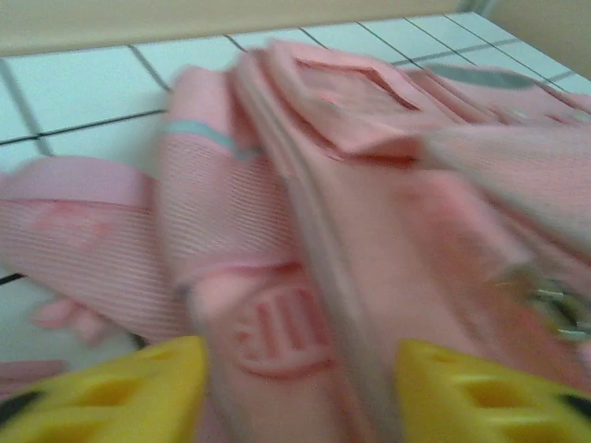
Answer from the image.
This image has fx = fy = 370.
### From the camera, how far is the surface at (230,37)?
Close to 377 mm.

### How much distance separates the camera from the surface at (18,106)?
250 mm from the camera.

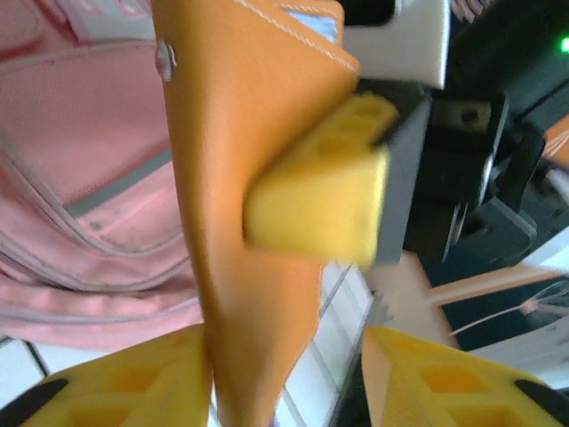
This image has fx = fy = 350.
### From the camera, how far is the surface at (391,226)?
Close to 105 mm.

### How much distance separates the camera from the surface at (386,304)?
823 mm from the camera.

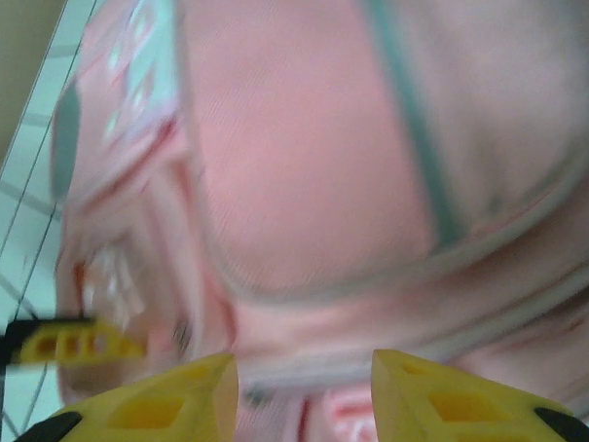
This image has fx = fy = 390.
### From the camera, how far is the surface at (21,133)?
Close to 533 mm.

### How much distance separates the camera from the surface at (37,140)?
496 mm from the camera.

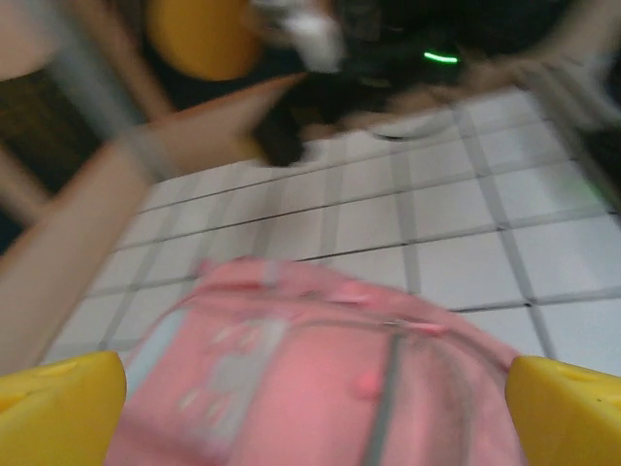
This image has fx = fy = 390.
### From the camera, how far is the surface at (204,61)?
Close to 681 mm.

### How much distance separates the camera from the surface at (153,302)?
529 mm from the camera.

